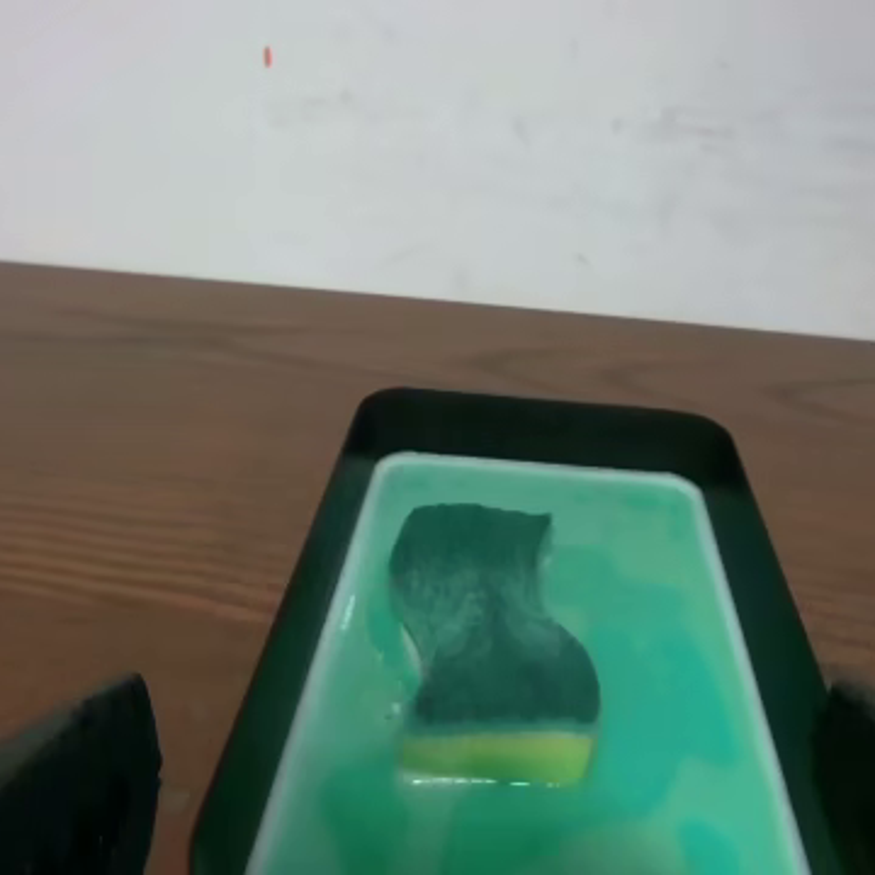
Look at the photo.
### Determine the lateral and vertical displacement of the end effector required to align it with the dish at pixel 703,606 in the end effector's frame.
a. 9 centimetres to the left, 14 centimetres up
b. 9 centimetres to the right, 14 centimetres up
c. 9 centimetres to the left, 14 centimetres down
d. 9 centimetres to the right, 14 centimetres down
d.

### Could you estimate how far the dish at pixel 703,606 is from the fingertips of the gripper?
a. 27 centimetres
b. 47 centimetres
a.

